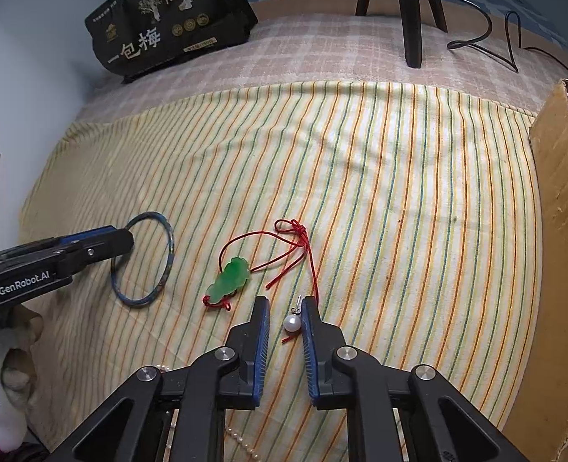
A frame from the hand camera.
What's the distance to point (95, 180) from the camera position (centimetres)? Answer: 22.1 cm
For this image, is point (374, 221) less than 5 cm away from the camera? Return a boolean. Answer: false
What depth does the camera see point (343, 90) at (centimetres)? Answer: 16.5 cm
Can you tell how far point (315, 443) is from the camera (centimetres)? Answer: 9.7 cm
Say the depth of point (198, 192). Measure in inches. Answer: 6.7 in
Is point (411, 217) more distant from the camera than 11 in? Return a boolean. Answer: false
